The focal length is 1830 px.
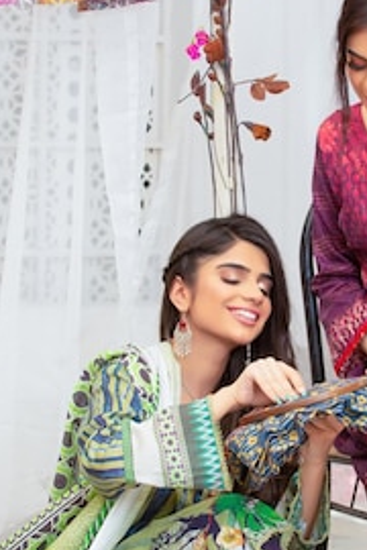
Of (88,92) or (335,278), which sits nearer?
(335,278)

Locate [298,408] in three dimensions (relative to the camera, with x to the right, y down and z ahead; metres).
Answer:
(0.17, 0.20, 2.71)

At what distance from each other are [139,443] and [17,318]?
1.22 meters

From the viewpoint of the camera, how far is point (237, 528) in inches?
112

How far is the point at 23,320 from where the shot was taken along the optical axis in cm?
405

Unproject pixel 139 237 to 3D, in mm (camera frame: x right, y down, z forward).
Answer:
(-97, -84, 4079)

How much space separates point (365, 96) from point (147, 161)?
1.35 meters

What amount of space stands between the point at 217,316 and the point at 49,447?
1183mm

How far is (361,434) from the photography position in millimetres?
3003

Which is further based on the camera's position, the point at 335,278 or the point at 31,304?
the point at 31,304

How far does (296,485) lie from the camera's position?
299 cm

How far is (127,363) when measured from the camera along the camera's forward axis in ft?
9.70

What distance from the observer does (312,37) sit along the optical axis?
4026mm

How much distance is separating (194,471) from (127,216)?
4.29ft

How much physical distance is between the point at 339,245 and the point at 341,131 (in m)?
0.20

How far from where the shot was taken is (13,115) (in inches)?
161

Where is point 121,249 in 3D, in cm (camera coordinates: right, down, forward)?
(-14, -6, 403)

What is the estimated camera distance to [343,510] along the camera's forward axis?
10.6ft

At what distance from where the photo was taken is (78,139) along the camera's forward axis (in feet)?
13.2

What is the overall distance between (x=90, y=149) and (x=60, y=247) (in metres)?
0.23

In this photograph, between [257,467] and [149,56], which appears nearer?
[257,467]
